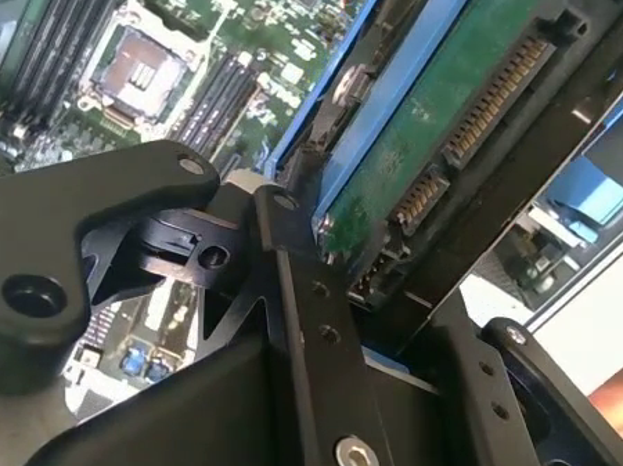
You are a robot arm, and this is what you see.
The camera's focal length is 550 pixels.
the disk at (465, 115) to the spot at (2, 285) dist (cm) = 8
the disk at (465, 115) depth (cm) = 10
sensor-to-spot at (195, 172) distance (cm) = 11
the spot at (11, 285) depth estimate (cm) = 7
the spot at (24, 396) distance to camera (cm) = 7
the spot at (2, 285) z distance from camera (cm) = 7
